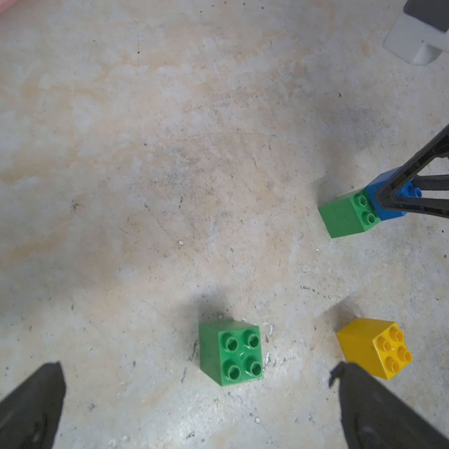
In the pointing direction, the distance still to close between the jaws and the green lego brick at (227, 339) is 6.5 cm.
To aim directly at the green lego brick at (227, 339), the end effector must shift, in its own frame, down.
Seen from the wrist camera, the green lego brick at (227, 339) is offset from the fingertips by 2.3 cm right.
